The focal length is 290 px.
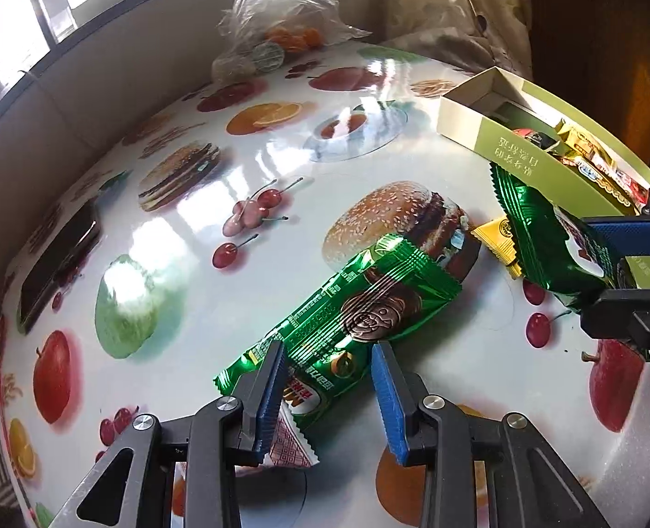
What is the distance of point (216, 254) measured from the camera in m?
0.177

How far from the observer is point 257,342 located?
140mm

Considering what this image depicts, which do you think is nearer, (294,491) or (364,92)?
(294,491)

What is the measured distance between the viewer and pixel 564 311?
0.124 metres

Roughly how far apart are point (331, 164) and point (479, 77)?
0.619ft

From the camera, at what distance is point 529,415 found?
4.00 inches

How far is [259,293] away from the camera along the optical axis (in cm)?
15.8

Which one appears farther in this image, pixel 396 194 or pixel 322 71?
pixel 322 71

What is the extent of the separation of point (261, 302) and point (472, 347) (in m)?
0.116

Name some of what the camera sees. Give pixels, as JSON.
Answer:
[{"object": "black phone", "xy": [58, 267]}, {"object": "small red-and-white snack", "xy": [290, 448]}]

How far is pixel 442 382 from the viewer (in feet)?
0.394

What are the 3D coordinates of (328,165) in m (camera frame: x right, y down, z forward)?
(0.003, -0.074, 0.206)

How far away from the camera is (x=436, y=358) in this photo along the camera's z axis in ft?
0.415

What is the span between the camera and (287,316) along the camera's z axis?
0.149 m

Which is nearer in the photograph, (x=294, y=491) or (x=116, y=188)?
(x=294, y=491)

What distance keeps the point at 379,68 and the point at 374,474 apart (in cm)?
40.5

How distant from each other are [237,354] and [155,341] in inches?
2.37

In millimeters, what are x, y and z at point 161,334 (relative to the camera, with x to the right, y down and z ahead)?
(-103, 43, 153)
